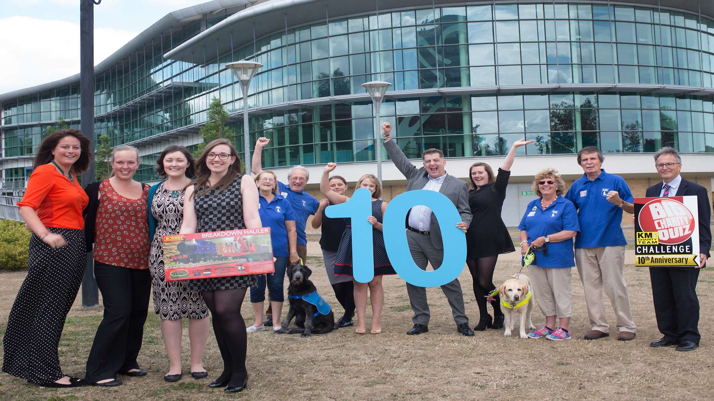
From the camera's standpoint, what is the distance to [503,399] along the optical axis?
4.03 m

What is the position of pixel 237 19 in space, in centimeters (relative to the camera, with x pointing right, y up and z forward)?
(-676, 1025, 3183)

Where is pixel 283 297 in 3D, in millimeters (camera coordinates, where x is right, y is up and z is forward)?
(-880, -1155, 6715)

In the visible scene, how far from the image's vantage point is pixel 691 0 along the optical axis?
31.3 meters

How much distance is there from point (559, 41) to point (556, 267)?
2760 cm

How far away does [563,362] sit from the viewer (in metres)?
5.03

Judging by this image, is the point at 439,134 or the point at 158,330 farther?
the point at 439,134

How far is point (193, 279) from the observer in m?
4.24

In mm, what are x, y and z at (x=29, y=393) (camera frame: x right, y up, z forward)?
(-2466, -1456, 4234)

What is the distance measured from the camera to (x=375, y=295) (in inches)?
258

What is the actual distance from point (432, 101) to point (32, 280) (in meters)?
27.8

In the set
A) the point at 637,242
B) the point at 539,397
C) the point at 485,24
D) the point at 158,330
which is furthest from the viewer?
the point at 485,24

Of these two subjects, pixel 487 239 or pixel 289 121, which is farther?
pixel 289 121

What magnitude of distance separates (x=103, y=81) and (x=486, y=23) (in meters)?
36.7

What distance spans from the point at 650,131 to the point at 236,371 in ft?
106

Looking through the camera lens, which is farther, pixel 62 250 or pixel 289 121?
pixel 289 121

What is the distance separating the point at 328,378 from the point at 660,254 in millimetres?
3417

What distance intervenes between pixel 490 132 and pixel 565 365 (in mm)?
26543

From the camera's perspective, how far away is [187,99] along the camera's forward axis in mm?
39906

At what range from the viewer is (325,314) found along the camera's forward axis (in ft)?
21.7

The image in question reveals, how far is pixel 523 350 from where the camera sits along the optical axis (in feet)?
18.2

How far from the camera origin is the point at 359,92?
3077 centimetres

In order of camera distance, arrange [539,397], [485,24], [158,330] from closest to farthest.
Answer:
[539,397]
[158,330]
[485,24]
